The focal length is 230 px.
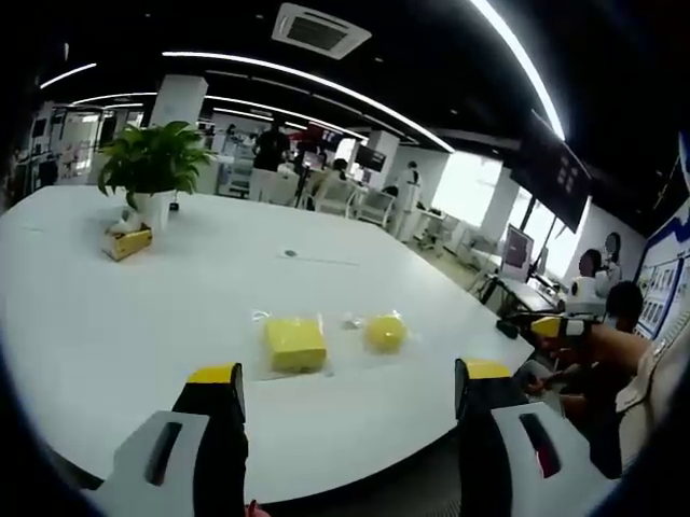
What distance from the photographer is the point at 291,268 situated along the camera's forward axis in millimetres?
603

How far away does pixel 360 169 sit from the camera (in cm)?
384.3

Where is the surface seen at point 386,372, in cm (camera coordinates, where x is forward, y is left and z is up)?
(36.7, -6.6, -20.0)

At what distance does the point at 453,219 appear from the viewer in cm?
460.7

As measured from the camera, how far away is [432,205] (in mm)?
5591

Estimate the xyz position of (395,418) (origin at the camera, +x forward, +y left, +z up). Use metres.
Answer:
(0.277, -0.068, -0.238)

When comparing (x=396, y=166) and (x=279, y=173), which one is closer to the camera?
(x=279, y=173)

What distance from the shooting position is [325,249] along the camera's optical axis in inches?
31.77

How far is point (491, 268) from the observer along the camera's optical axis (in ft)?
6.383

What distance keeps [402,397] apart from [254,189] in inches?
117.51

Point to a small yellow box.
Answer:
(126, 243)

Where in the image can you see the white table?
(128, 323)

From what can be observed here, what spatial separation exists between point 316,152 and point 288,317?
138.22 inches

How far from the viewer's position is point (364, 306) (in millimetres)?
551

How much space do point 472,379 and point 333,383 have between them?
0.283 metres

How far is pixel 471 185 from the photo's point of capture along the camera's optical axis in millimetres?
4816

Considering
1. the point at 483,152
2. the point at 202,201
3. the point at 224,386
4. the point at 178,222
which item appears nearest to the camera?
the point at 224,386

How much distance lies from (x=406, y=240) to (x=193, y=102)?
19.299ft

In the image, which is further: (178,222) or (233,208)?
(233,208)
